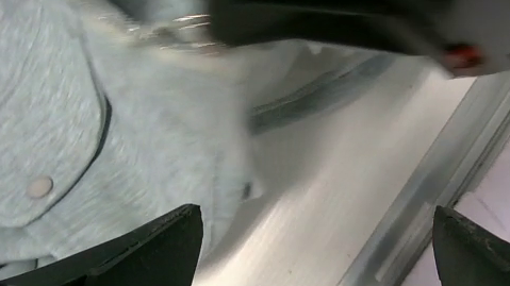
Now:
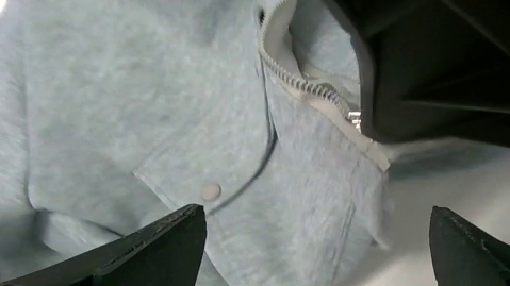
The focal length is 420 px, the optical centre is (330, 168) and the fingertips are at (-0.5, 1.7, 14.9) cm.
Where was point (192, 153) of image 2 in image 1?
[1, 147]
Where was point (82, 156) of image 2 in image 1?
out of view
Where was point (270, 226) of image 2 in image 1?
[127, 207]
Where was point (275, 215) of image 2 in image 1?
[129, 194]
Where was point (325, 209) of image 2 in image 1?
[187, 169]
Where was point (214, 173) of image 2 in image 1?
[39, 165]
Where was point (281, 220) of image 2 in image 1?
[138, 197]
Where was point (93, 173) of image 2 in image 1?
out of view
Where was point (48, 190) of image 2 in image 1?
out of view
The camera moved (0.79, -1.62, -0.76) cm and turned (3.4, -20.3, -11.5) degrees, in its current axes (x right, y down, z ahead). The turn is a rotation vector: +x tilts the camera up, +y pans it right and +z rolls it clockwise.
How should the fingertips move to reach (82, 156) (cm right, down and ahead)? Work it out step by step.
Match in image 1: out of view, so can't triangulate
Depth ≈ 30.7 cm
Right of the camera ≈ -18.4 cm
Down from the camera ≈ -0.9 cm
Offset = (right, down, depth) − fingertips = (-18.4, -0.9, 30.7) − (-0.5, 1.7, 14.9) = (-17.9, -2.6, 15.8) cm
Between the fingers? no
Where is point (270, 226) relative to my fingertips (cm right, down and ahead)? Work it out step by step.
Match in image 1: (127, 207)
Lens distortion: small
Without the rotation = (127, 207) rotated by (-3.4, 20.3, 11.5) degrees = (283, 204)
Parallax in y = 204 − 226 = -22 px
Pixels from centre = 204 − 168 = 36 px
Depth = (focal length × move down − pixels from centre × move ahead) ÷ parallax = (420 × (-1.62) − 36 × (-0.76)) ÷ (-22) = (-680.4 − (-27.36)) ÷ (-22) = -653.04 ÷ (-22) = 29.7 cm
Right of the camera = (x − centre x) × depth ÷ focal length = (270 − 330) × 29.7 ÷ 420 = -4.2 cm
Down from the camera = (y − centre y) × depth ÷ focal length = (226 − 168) × 29.7 ÷ 420 = 4.1 cm
Offset = (right, down, depth) − fingertips = (-4.2, 4.1, 29.7) − (-0.5, 1.7, 14.9) = (-3.7, 2.4, 14.8) cm
Between the fingers? no
